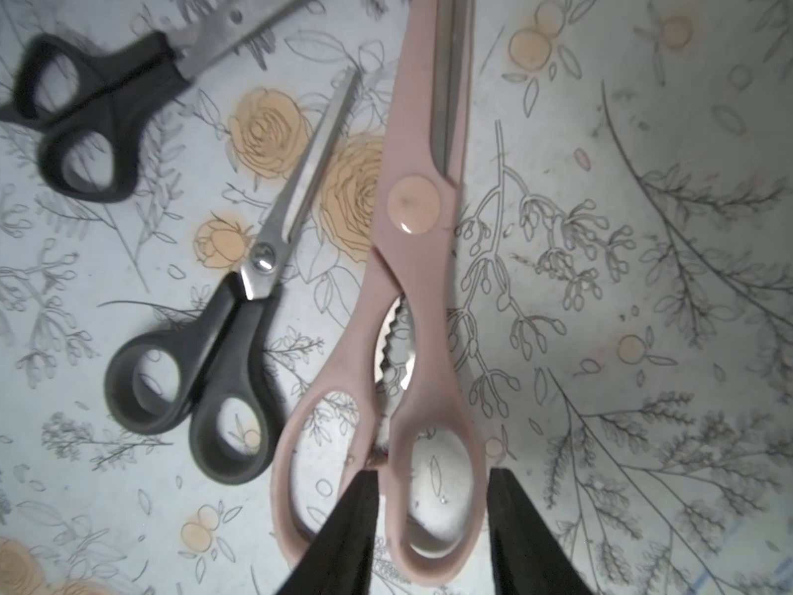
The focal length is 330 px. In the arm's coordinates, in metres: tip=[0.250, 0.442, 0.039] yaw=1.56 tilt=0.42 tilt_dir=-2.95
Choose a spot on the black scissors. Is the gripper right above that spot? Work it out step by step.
Black scissors: at (128, 81)
Going straight down, the gripper lands at: (440, 447)
Gap right in the picture ≈ -0.103 m
Gap up in the picture ≈ 0.115 m
Picture right, in the arm's axes = (cos(yaw), sin(yaw)) = (cos(1.56), sin(1.56)) = (0.011, 1.000)
Picture up, in the arm's axes = (-sin(yaw), cos(yaw)) = (-1.000, 0.011)
Move = gap right × picture right + gap up × picture up = -0.103 × (0.011, 1.000) + 0.115 × (-1.000, 0.011) = (-0.116, -0.102) m
New position = tip + move = (0.250, 0.442) + (-0.116, -0.102) = (0.134, 0.340) m
Distance to move = √((-0.116)² + (-0.102)²) = 0.154 m
Lined up (within 0.02 m)? 0.154 ≥ 0.02, so no
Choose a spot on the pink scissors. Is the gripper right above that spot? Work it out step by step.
Pink scissors: at (422, 159)
Going straight down, the gripper lands at: (440, 447)
Gap right in the picture ≈ -0.006 m
Gap up in the picture ≈ 0.089 m
Picture right, in the arm's axes = (cos(yaw), sin(yaw)) = (cos(1.56), sin(1.56)) = (0.011, 1.000)
Picture up, in the arm's axes = (-sin(yaw), cos(yaw)) = (-1.000, 0.011)
Move = gap right × picture right + gap up × picture up = -0.006 × (0.011, 1.000) + 0.089 × (-1.000, 0.011) = (-0.089, -0.005) m
New position = tip + move = (0.250, 0.442) + (-0.089, -0.005) = (0.161, 0.437) m
Distance to move = √((-0.089)² + (-0.005)²) = 0.089 m
Lined up (within 0.02 m)? 0.089 ≥ 0.02, so no
